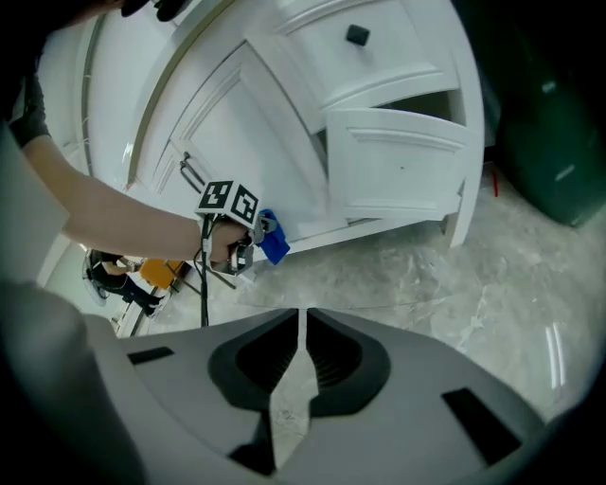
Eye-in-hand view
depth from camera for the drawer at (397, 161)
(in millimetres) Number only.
212
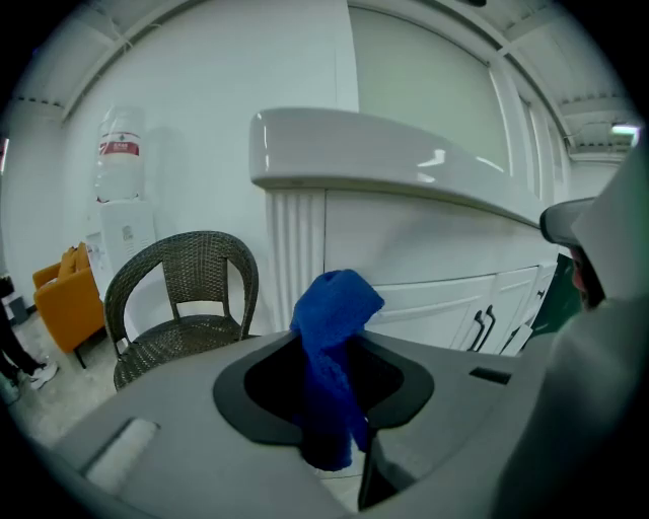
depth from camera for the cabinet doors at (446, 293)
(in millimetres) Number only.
170
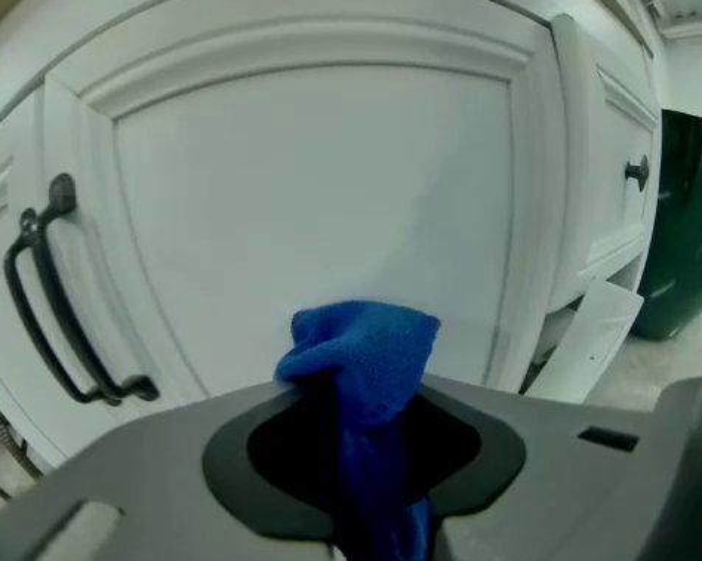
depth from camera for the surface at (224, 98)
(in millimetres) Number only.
64
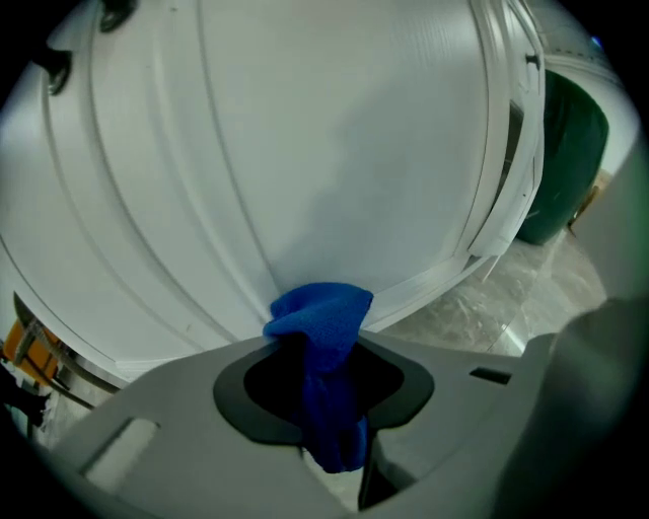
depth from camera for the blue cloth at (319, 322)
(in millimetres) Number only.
72
